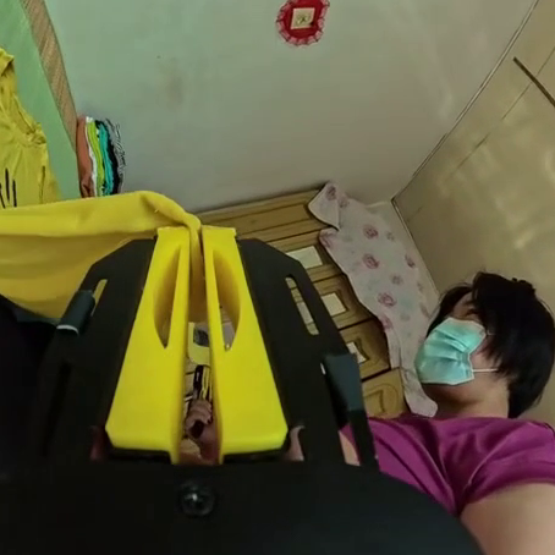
Depth to point <147, 155>, please. Answer in m. -> 1.95m
Guess how far point <213, 43> is from the lens. Answer in m. -> 1.41m
how far is point <394, 165> from point <367, 336> in real life
Answer in m. -> 1.63m
Which has the lower depth value, point <379, 273> or point <113, 51>? -> point <113, 51>
How far is point <113, 51> from point <303, 102> in m? -> 1.20m
For this image, determine the depth of point <394, 165>. Answer in m. -> 3.13m
Not the pixel distance, the real one: how far is point <379, 273> from point <213, 43> in m? -> 2.05m
